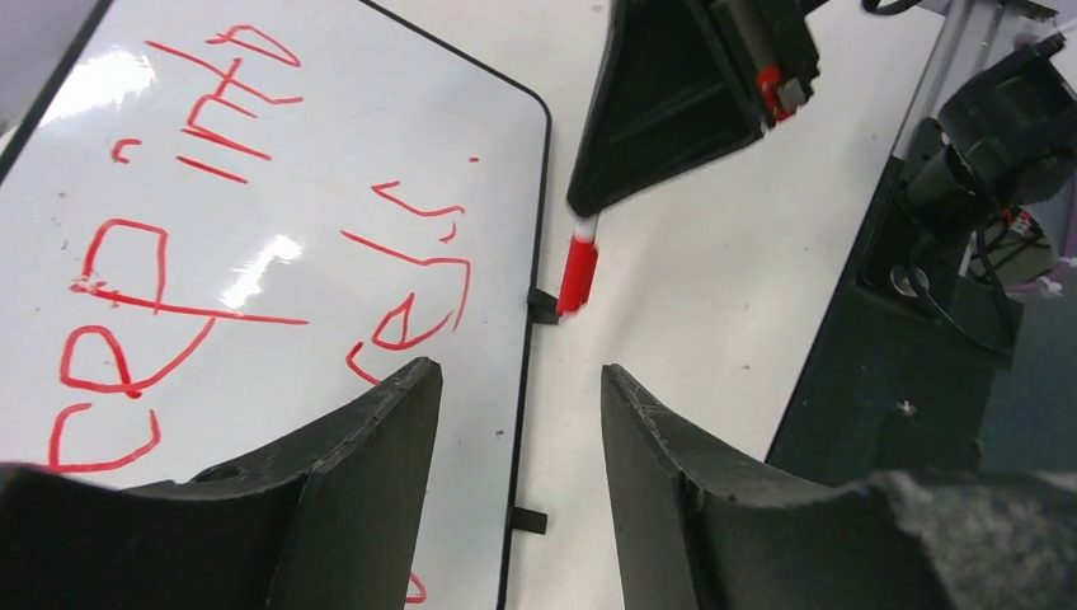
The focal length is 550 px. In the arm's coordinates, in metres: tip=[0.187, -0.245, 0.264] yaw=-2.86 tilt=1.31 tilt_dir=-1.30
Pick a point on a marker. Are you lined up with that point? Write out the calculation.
Marker: at (581, 263)
Spot straight below the gripper: (518, 481)
Gap right in the image ≈ 0.029 m
Gap up in the image ≈ 0.081 m
Image right, in the arm's axes = (cos(yaw), sin(yaw)) = (cos(-2.86), sin(-2.86)) = (-0.961, -0.278)
Image up, in the arm's axes = (-sin(yaw), cos(yaw)) = (0.278, -0.961)
Move = gap right × image right + gap up × image up = 0.029 × (-0.961, -0.278) + 0.081 × (0.278, -0.961) = (-0.005, -0.086) m
Target = tip + move = (0.187, -0.245) + (-0.005, -0.086) = (0.182, -0.331) m
Length of the move = √((-0.005)² + (-0.086)²) = 0.086 m
Lined up (within 0.02 m)? 0.086 ≥ 0.02, so no
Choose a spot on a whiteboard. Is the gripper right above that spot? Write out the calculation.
Whiteboard: at (271, 187)
Spot straight below the gripper: (518, 481)
Gap right in the image ≈ -0.150 m
Gap up in the image ≈ 0.154 m
Image right, in the arm's axes = (cos(yaw), sin(yaw)) = (cos(-2.86), sin(-2.86)) = (-0.961, -0.278)
Image up, in the arm's axes = (-sin(yaw), cos(yaw)) = (0.278, -0.961)
Move = gap right × image right + gap up × image up = -0.150 × (-0.961, -0.278) + 0.154 × (0.278, -0.961) = (0.187, -0.106) m
Target = tip + move = (0.187, -0.245) + (0.187, -0.106) = (0.374, -0.351) m
Length of the move = √(0.187² + (-0.106)²) = 0.215 m
Lined up (within 0.02 m)? 0.215 ≥ 0.02, so no
